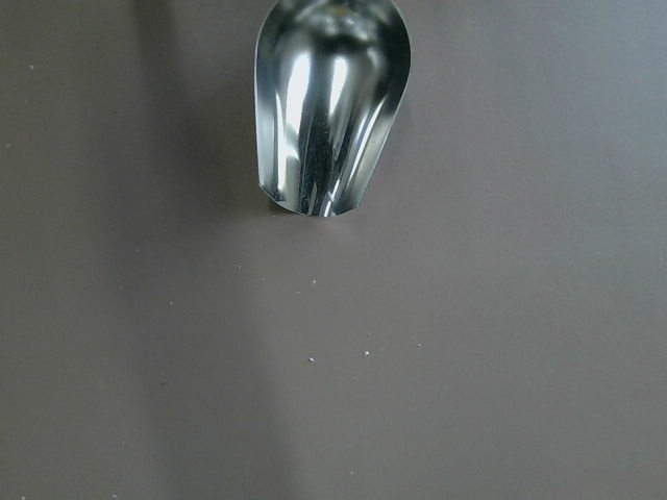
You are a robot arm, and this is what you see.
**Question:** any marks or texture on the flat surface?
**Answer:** It's mostly plain, with small pale specks scattered over it.

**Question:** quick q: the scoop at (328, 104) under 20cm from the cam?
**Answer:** Nope

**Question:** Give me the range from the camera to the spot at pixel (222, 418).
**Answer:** Roughly 34.3cm

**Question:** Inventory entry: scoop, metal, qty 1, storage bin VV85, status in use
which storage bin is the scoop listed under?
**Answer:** The scoop is listed under storage bin VV85.

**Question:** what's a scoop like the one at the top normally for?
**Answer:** It's normally used to pick up and transfer loose material such as powder or grains.

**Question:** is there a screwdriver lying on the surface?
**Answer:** No, there's no screwdriver in view.

